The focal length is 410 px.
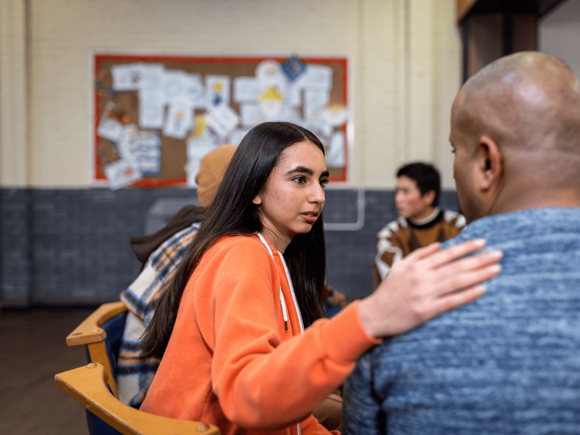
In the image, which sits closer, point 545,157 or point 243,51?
point 545,157

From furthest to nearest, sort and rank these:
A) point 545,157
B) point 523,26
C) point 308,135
point 523,26
point 308,135
point 545,157

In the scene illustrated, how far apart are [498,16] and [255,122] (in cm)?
249

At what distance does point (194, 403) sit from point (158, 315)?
245 millimetres

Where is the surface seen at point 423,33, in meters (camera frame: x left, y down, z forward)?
(-1.33, -1.84, 4.14)

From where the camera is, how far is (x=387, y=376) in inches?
22.8

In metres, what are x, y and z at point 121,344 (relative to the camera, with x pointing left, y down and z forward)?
(0.55, 0.42, 1.35)

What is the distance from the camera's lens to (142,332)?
128cm

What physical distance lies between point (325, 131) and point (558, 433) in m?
3.98

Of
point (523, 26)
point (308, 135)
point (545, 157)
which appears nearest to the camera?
point (545, 157)

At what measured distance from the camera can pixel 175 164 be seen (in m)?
4.31

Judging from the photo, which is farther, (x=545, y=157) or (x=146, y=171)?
(x=146, y=171)

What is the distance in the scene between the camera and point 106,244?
436cm

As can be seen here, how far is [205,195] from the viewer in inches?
66.0

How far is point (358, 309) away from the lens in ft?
1.95

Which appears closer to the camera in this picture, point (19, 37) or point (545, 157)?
point (545, 157)

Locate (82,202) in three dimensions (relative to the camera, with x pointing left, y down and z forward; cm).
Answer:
(217, -16, 434)

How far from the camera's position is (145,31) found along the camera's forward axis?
428 cm

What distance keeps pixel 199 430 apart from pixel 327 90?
404cm

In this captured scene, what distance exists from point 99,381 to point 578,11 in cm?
453

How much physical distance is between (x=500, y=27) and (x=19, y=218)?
200 inches

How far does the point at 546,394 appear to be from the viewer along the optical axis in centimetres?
52

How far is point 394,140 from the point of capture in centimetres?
435
